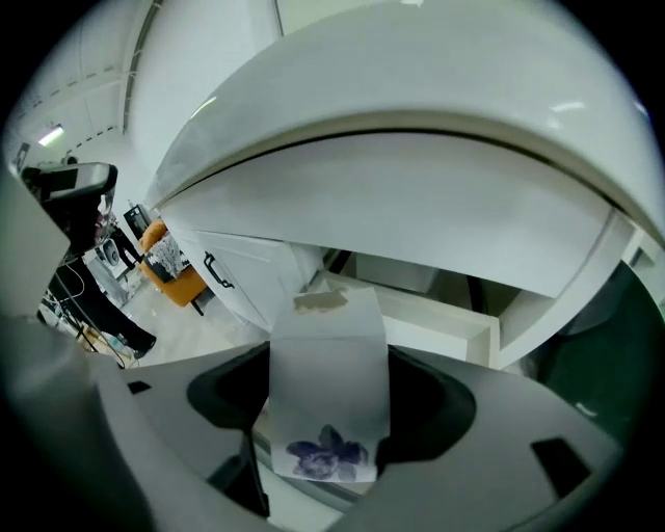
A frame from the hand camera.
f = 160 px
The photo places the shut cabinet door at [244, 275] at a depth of 0.32 m.
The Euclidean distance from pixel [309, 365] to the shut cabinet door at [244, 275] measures 0.30 m.
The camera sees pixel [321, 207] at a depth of 0.12 m.
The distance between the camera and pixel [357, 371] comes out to 0.07 m.
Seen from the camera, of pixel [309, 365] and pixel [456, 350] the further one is pixel [456, 350].
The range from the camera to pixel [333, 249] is 0.32 m.
